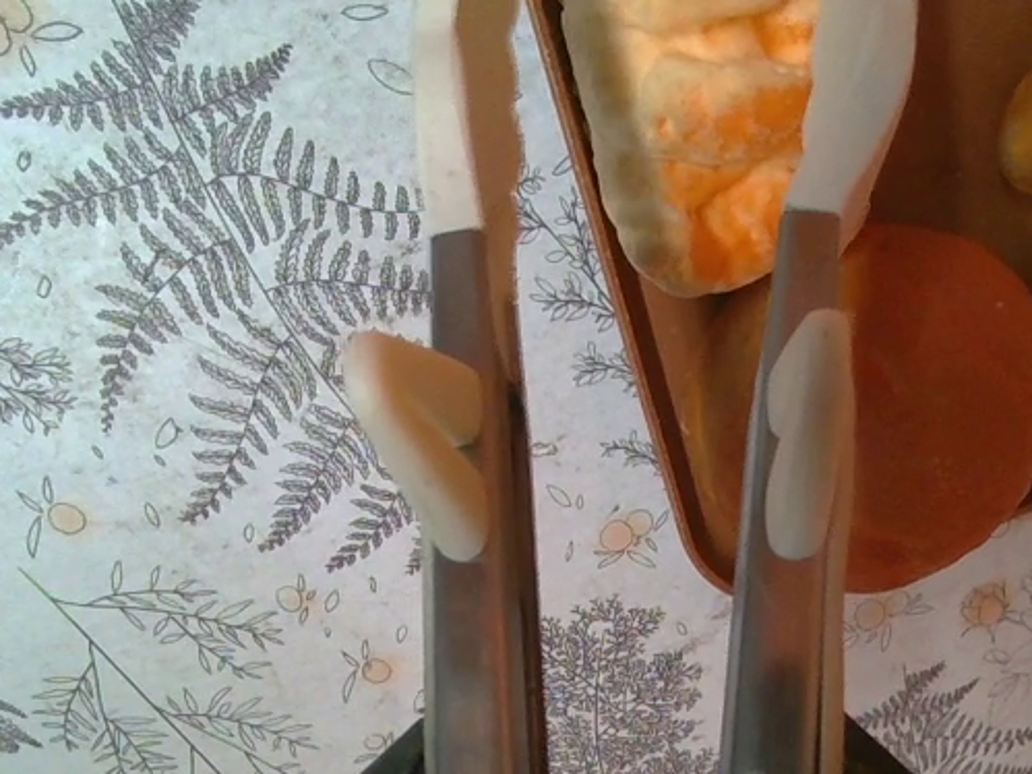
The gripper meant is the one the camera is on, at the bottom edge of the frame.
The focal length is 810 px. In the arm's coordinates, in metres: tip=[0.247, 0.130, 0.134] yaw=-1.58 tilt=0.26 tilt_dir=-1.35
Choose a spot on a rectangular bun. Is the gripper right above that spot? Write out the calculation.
Rectangular bun: pixel (700, 141)
Spot straight below the gripper: (628, 749)
Gap right in the image ≈ 0.034 m
Gap up in the image ≈ 0.065 m
Image right, in the arm's axes = (cos(yaw), sin(yaw)) = (cos(-1.58), sin(-1.58)) = (-0.009, -1.000)
Image up, in the arm's axes = (-sin(yaw), cos(yaw)) = (1.000, -0.009)
Move = gap right × image right + gap up × image up = 0.034 × (-0.009, -1.000) + 0.065 × (1.000, -0.009) = (0.065, -0.035) m
Goal = tip + move = (0.247, 0.130) + (0.065, -0.035) = (0.312, 0.095) m
Length of the move = √(0.065² + (-0.035)²) = 0.074 m
Lined up (within 0.02 m)? 0.074 ≥ 0.02, so no
